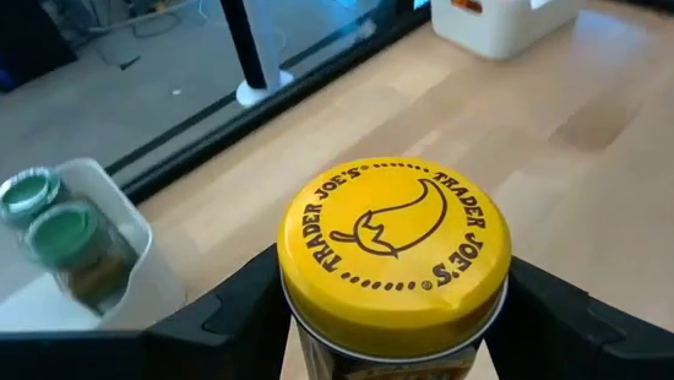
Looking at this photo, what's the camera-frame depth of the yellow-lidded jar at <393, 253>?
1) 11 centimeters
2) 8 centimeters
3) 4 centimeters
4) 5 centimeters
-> 2
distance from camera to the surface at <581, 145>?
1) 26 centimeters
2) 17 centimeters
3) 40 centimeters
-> 3
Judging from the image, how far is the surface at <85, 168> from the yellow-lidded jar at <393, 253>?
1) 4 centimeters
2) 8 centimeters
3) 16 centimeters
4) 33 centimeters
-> 4
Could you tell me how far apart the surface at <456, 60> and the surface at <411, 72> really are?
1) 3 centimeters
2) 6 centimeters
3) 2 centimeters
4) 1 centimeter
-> 2
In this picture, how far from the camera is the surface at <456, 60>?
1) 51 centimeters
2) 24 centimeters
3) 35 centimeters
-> 1
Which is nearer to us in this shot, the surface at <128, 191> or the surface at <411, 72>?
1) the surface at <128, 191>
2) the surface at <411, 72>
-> 1
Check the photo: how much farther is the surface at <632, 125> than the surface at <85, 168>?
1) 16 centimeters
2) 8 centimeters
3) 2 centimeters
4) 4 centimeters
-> 2
